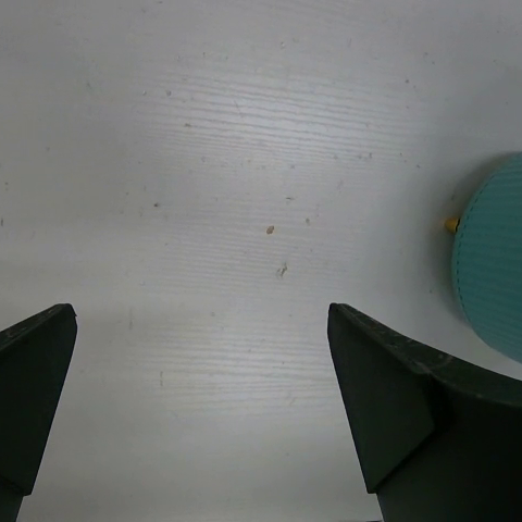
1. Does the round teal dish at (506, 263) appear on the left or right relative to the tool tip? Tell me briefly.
Right, as far as I can tell.
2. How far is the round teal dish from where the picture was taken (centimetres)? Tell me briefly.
22.3 cm or so.
